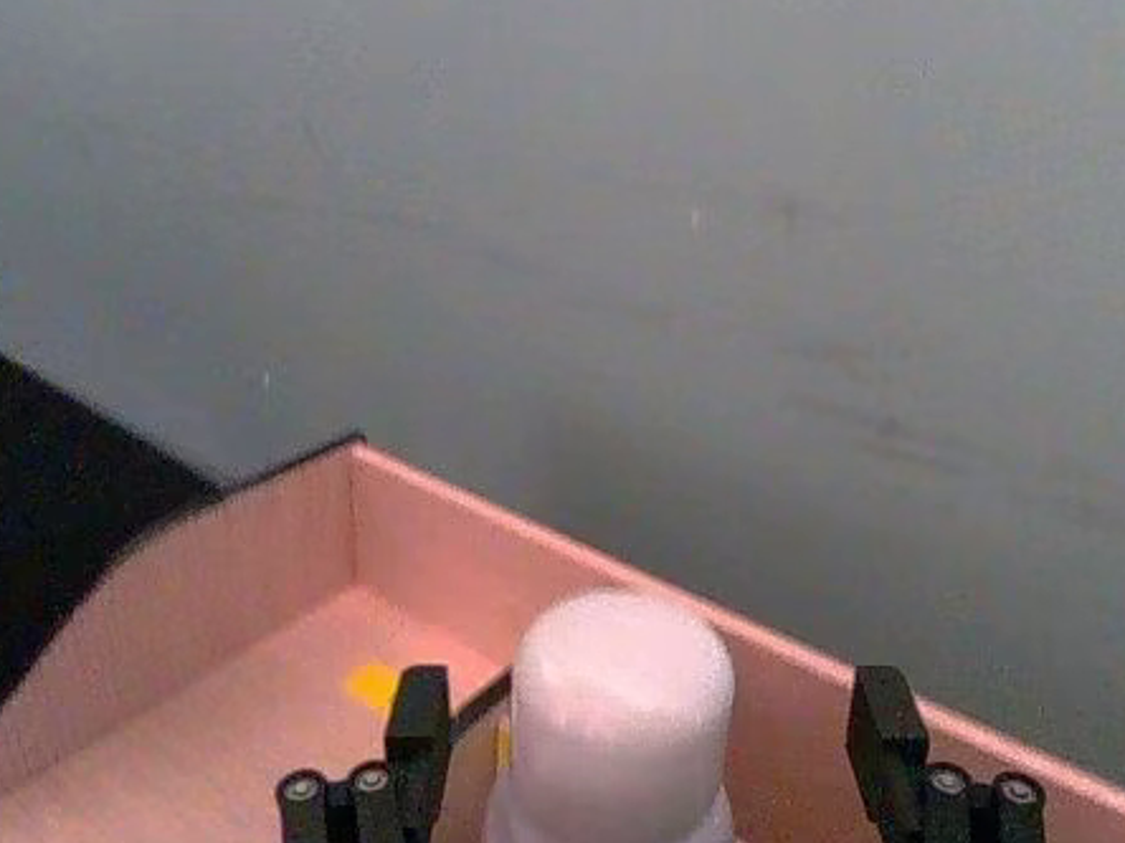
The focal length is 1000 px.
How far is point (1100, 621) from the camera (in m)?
0.281
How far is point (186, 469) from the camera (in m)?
0.568
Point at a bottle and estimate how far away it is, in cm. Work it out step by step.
Pixel: (606, 806)
Edges: (510, 758), (723, 758)
Size in pixels = 723 - 510 = 213 px
Actual size ~ 3.4 cm
Distance = focal length * actual size / size in pixels = 1000 * 3.4 / 213 = 16.0 cm
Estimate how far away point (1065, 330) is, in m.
0.261
